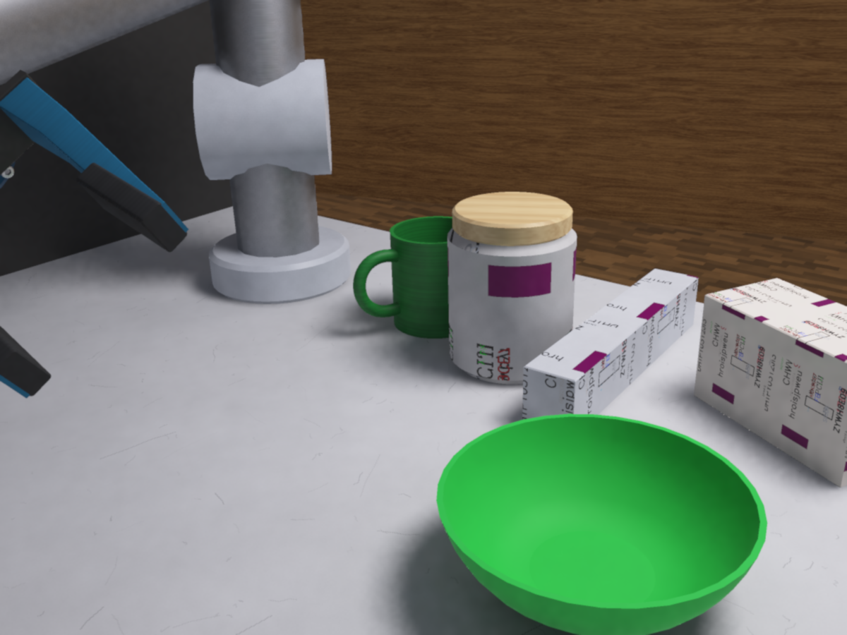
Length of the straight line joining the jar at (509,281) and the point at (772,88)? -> 2508 millimetres
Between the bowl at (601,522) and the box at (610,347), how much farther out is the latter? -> 107 millimetres
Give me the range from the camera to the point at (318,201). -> 3432 millimetres
